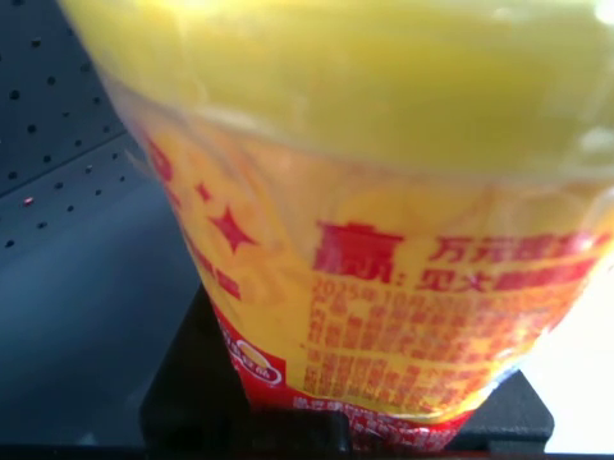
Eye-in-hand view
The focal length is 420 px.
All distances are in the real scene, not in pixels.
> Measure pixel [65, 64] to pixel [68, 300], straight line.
Close to 0.160 m.
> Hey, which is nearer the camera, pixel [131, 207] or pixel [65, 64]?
Pixel [65, 64] is the nearer one.
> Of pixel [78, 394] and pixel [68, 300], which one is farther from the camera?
Pixel [68, 300] lies farther out.
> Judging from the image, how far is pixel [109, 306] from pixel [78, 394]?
Estimated: 0.063 m.
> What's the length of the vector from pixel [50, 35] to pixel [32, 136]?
It's about 0.066 m.
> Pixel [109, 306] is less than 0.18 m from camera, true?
Nope
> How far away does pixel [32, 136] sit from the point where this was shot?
Pixel [32, 136] sits about 0.270 m away.
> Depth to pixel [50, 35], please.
Around 0.251 m.
